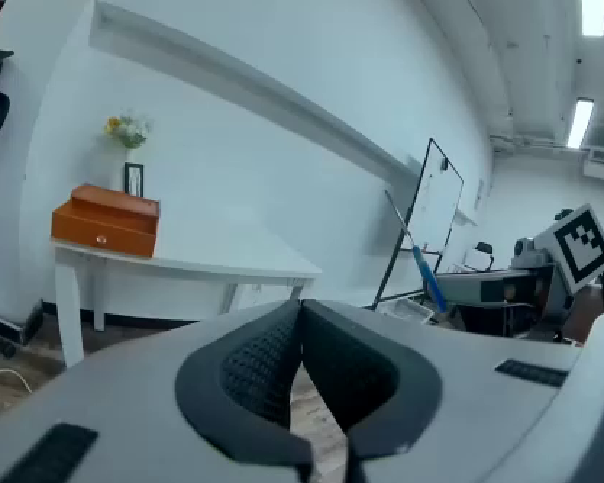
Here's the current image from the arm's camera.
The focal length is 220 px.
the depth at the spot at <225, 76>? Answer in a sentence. The distance between the lens and the spot at <225, 76> is 1.02m.
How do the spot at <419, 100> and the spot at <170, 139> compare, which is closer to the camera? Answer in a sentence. Of the spot at <419, 100> and the spot at <170, 139>, the one in front from the camera's view is the spot at <170, 139>.
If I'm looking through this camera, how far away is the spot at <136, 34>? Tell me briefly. The spot at <136, 34> appears at a camera distance of 0.67m.
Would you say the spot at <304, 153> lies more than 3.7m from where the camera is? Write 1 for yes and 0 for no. 0
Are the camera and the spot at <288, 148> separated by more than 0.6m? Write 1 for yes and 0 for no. 1
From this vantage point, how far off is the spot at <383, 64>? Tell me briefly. The spot at <383, 64> appears at a camera distance of 1.41m.
